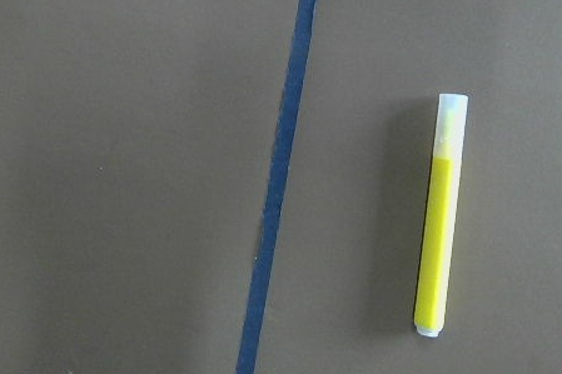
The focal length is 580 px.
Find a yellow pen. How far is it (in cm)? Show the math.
Location: (451, 118)
Edge pixels: (427, 335), (453, 94)
Size in pixels = √((453 - 427)² + (335 - 94)²) = 242 px
True size ≈ 13.3 cm
Distance from the camera = focal length × true size / size in pixels = 580 × 13.3 / 242 = 31.9 cm
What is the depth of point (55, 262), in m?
0.32
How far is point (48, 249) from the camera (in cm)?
32.2
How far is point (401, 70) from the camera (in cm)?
32.9
